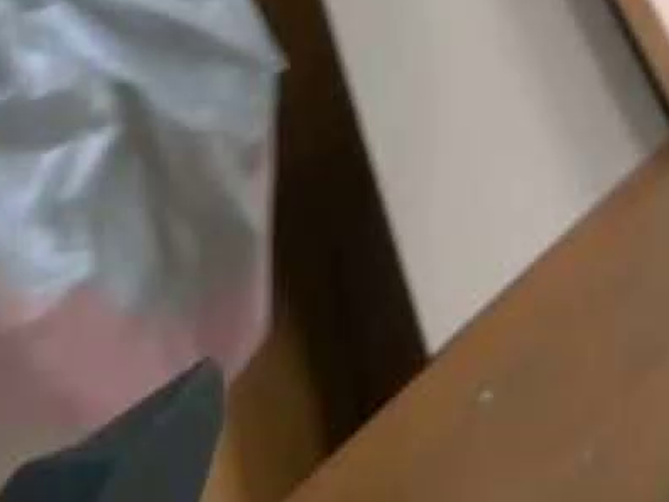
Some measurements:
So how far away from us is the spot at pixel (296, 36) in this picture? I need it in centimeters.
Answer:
Approximately 76 centimeters
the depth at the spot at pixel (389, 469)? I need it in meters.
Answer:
Approximately 0.45 meters
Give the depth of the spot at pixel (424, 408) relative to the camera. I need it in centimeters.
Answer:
Approximately 42 centimeters
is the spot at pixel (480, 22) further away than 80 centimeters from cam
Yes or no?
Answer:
No
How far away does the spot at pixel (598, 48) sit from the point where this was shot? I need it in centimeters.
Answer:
Approximately 39 centimeters
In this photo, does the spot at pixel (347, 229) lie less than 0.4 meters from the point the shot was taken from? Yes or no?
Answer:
No
